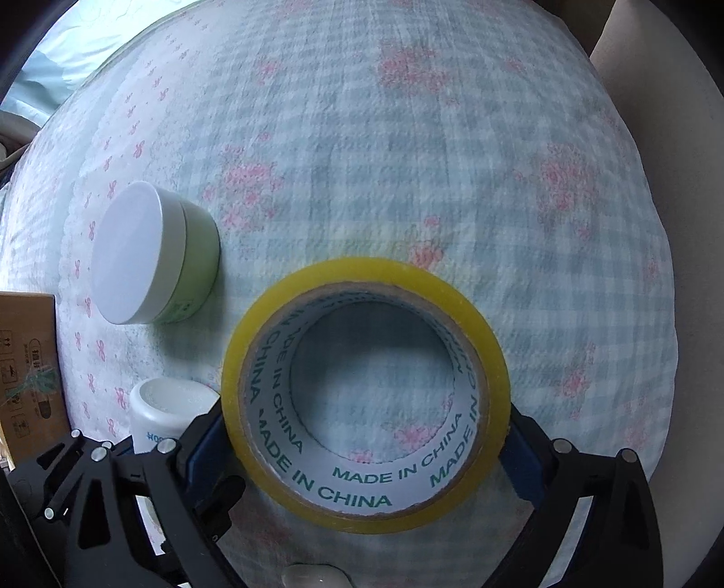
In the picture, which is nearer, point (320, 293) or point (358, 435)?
point (320, 293)

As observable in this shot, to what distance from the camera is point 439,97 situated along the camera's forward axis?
100 millimetres

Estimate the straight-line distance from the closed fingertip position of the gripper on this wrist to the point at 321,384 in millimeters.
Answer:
31

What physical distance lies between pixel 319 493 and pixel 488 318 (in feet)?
0.294

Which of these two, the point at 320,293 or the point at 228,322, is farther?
the point at 228,322

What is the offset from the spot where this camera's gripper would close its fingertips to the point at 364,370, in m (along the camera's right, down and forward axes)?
(0.000, -0.014, -0.027)

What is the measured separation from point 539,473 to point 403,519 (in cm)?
4.8

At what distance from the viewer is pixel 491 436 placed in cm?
7.3

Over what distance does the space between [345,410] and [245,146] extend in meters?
0.131

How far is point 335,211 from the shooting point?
0.105 metres

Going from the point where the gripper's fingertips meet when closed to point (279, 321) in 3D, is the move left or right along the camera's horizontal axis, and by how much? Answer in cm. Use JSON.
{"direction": "left", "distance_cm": 2.7}

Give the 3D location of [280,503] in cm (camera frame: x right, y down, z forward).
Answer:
(-3.0, 7.1, 8.1)

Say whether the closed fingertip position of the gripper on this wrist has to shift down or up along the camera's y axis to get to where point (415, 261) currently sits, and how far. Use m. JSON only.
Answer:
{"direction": "up", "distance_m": 0.054}

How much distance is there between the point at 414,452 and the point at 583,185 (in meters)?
0.146

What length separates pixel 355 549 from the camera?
0.337ft

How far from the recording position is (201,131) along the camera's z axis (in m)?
0.115

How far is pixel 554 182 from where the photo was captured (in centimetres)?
9.4

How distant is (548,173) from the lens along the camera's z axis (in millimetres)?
94

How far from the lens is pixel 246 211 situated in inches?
4.33

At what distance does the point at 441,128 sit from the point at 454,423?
0.398 ft

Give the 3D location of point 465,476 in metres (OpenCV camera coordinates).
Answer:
(0.033, 0.054, 0.074)

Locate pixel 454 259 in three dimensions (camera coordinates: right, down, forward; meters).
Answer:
(0.034, -0.019, 0.099)

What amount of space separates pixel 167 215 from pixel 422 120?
11.1 centimetres

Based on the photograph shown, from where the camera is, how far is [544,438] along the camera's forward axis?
0.222 feet

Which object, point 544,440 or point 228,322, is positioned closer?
point 544,440
